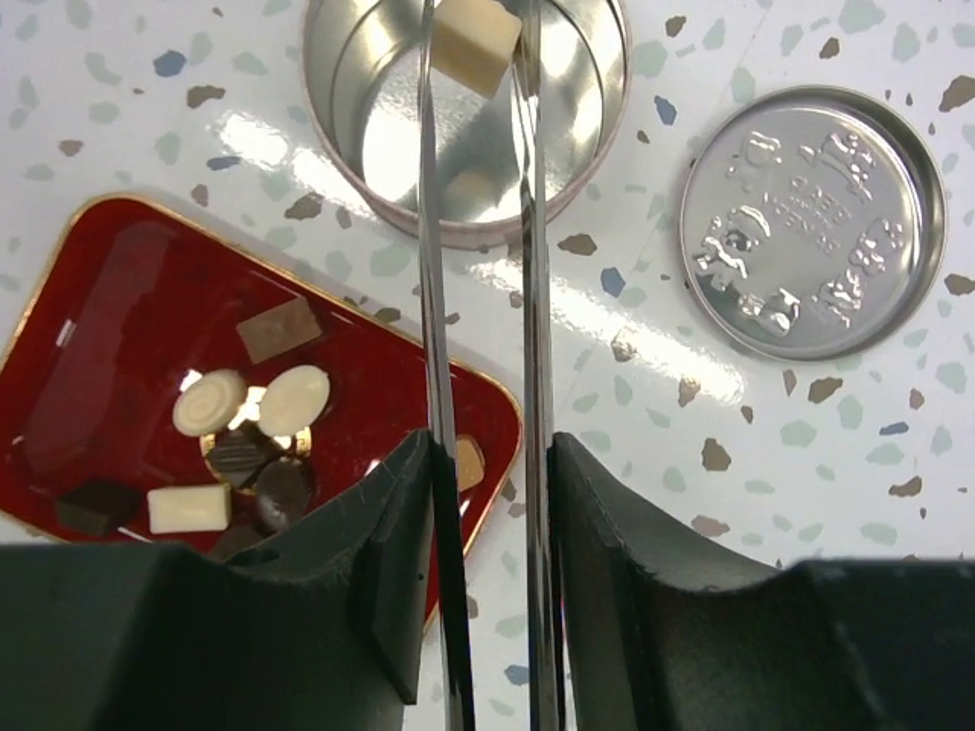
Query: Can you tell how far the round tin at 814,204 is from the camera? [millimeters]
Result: Its depth is about 310 millimeters.
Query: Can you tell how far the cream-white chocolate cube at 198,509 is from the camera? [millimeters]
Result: Its depth is about 288 millimeters.
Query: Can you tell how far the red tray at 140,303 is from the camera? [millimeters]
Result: Its depth is about 297 millimeters.
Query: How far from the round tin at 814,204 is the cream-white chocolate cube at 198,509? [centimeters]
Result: That's roughly 34.6 centimeters.
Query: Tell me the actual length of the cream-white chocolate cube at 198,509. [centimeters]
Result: 3.8 centimeters.
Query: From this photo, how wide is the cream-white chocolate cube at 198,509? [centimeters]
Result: Something like 2.1 centimeters.
